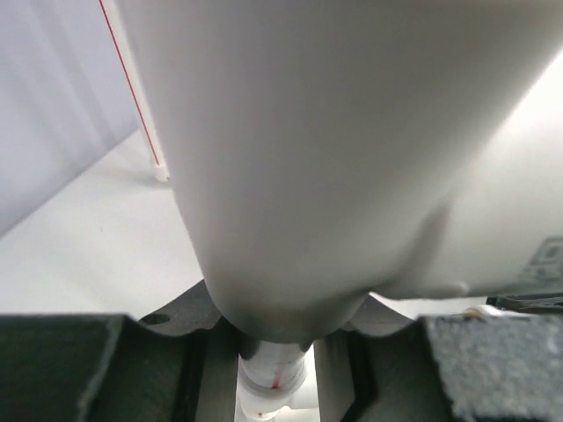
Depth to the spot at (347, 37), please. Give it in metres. 0.040 m.
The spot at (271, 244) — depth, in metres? 0.060 m.
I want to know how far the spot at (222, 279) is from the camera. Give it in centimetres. 7.1 cm.
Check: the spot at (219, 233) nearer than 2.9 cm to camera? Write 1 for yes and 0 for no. 0
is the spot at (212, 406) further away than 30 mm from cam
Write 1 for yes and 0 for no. 1
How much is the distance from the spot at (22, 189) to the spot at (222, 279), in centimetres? 67.1 cm.
